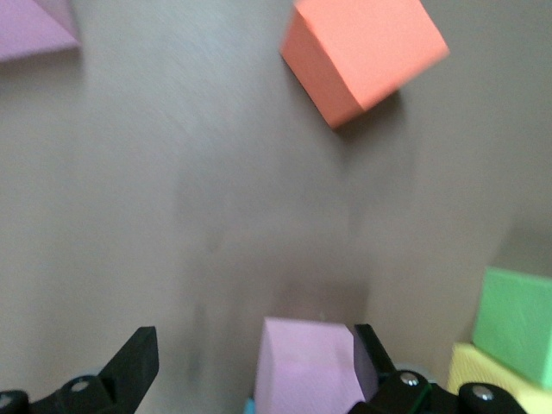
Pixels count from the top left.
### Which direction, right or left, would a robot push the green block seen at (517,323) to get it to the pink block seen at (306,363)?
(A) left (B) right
A

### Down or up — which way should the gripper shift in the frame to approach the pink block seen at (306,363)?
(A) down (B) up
A

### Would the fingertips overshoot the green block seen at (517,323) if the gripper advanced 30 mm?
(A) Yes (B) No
B

